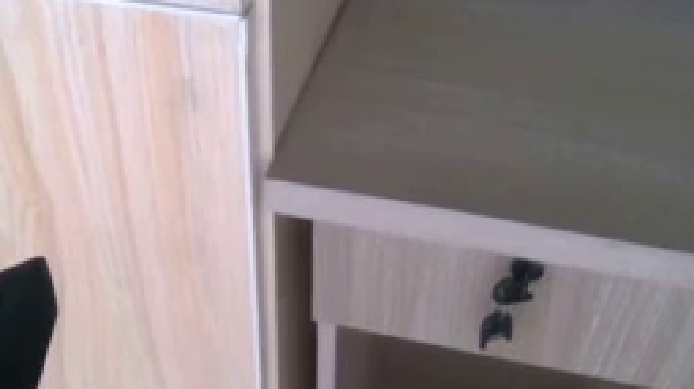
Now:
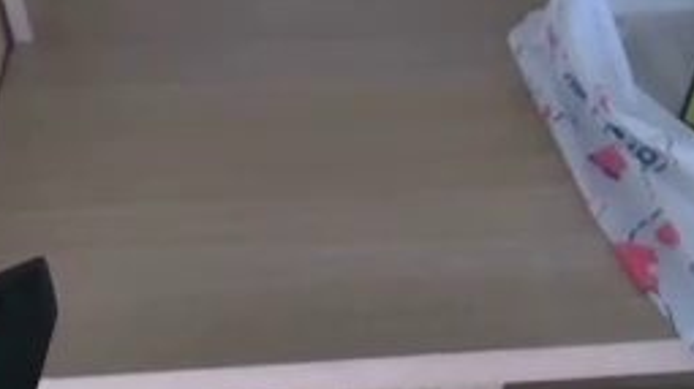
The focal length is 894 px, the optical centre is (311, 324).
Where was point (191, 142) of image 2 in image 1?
[515, 48]
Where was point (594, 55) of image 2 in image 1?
out of view
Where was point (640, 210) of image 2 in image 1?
out of view
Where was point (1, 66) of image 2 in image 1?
out of view
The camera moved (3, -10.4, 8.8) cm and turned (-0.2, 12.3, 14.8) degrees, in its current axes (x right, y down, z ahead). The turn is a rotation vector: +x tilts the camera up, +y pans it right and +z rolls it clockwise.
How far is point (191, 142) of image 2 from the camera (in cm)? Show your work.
Match in image 1: (515, 48)
Lens distortion: small
With the camera's turn undone = (515, 48) rotated by (0.2, -12.3, -14.8) degrees = (246, 31)
Shift in y = 31 - 142 = -111 px
Pixels from centre = 31 - 324 = -293 px
Depth = (focal length × move down - pixels from centre × move ahead) / shift = (894 × (-10.4) - (-293) × 8.8) / (-111) = (-9297.6 - (-2578.4)) / (-111) = -6719.2 / (-111) = 60.5 cm
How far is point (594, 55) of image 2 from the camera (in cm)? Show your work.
Match in image 1: out of view, so can't triangulate
Depth ≈ 52.0 cm
